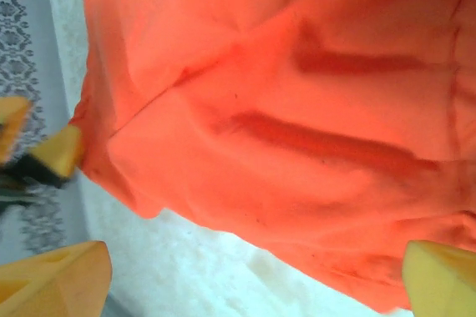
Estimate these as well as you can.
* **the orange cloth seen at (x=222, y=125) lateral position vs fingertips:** left by 2 cm
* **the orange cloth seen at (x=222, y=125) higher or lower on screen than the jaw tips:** higher
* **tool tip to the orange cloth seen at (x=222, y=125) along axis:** 12 cm
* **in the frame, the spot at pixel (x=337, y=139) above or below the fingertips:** above
